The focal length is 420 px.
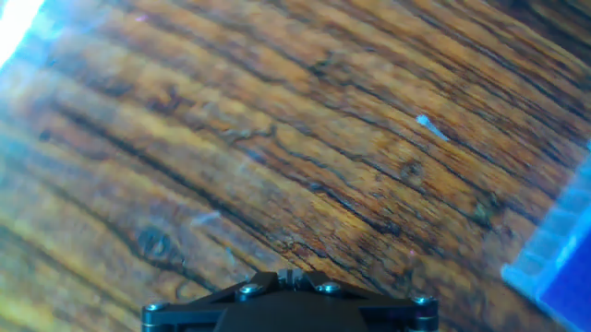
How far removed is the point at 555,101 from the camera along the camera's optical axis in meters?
0.284

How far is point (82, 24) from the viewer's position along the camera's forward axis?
0.295m

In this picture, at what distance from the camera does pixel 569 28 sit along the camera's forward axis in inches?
11.06

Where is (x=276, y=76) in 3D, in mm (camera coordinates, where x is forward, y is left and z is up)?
(291, 15, 60)

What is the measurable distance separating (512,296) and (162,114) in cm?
27.6

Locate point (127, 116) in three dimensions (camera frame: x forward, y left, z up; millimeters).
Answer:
(296, 121, 32)

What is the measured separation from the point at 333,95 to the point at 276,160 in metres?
0.061

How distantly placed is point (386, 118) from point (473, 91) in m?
0.061

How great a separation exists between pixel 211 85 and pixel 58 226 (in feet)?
0.495

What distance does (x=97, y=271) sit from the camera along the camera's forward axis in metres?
0.303

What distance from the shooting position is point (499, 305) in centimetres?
29.2

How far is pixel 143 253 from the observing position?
0.986 feet

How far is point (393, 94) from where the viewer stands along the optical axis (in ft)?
0.945

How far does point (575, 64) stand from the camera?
28.2 centimetres

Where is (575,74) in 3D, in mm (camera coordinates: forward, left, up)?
(282, -187, 59)

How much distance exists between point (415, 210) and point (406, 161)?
1.37 inches

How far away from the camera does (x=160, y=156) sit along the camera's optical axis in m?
0.297

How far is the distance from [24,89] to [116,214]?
4.35 inches
